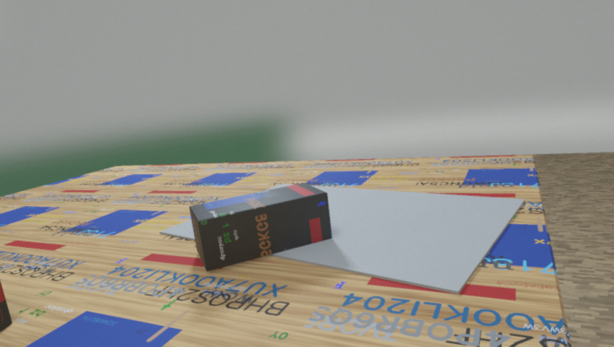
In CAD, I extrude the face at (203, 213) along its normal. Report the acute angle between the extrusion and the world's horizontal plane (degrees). 90°
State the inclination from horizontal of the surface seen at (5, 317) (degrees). 90°
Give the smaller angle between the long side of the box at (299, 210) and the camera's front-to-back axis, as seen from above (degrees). 69°
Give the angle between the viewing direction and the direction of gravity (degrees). 78°
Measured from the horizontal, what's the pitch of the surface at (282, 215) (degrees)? 90°
